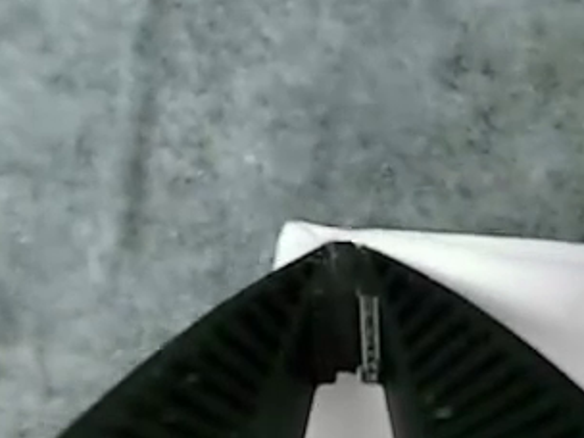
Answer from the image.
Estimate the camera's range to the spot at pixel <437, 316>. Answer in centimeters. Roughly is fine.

About 11 cm.

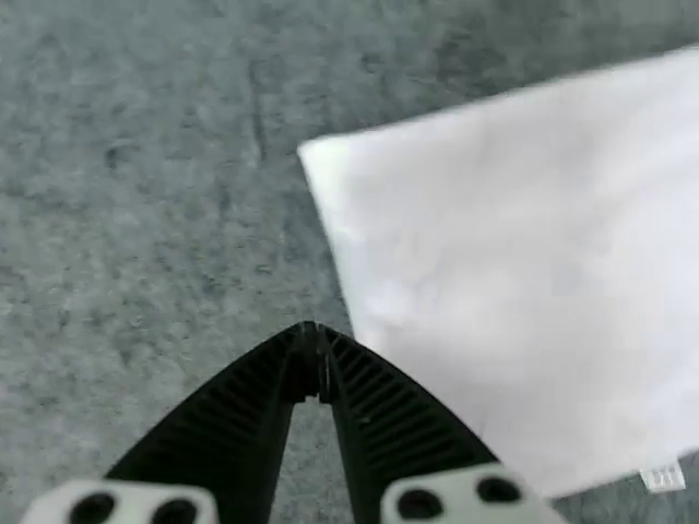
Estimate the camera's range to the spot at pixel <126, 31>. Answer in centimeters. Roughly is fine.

About 17 cm.

